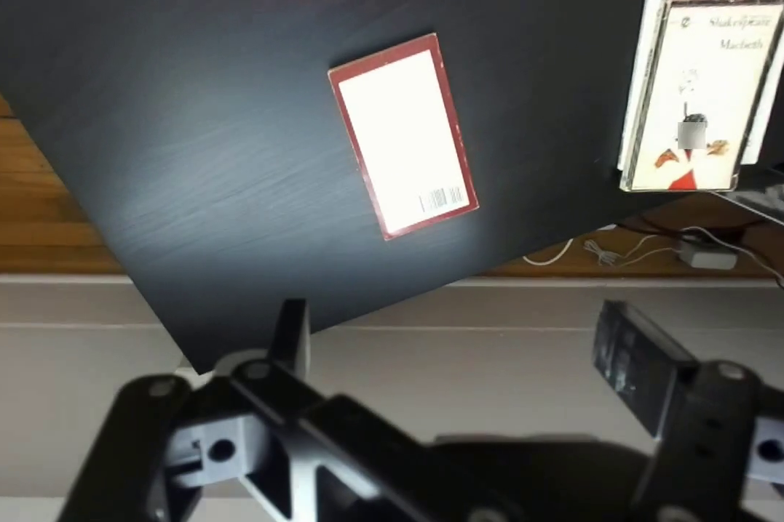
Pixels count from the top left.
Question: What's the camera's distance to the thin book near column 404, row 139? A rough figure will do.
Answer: About 55 centimetres.

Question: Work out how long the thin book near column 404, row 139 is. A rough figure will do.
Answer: About 19 centimetres.

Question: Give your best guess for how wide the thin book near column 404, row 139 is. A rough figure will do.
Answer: About 11 centimetres.

